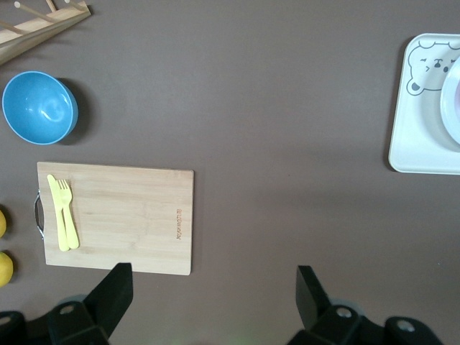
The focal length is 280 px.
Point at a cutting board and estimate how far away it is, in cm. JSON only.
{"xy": [131, 212], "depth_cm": 59.9}
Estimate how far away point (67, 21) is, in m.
0.523
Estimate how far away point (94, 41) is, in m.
0.544
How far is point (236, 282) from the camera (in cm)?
63.9
